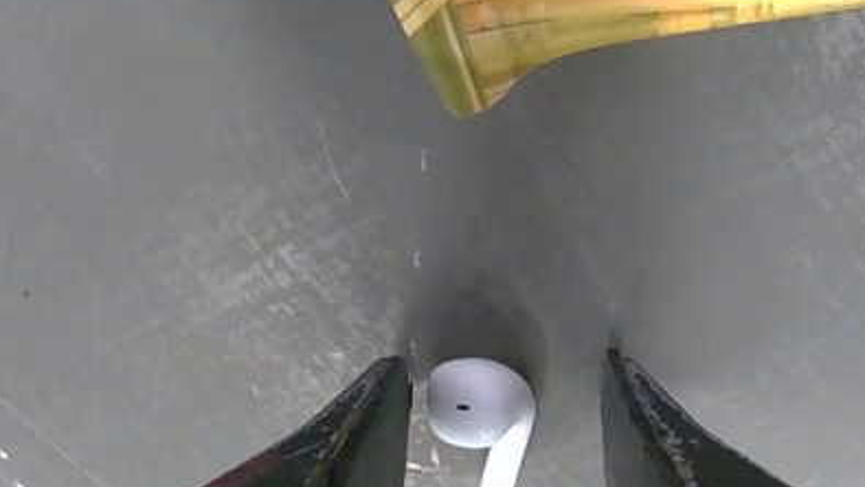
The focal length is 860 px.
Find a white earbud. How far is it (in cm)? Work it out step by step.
Location: (479, 398)
Edge pixels: (457, 445), (530, 391)
Size in pixels = sqrt((530 - 457)^2 + (445 - 391)^2) = 91 px
Physical size: about 1.6 cm
Depth = focal length * physical size / size in pixels = 860 * 1.6 / 91 = 15.1 cm
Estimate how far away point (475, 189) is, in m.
0.140
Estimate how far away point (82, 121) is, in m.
0.142
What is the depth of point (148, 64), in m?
0.136
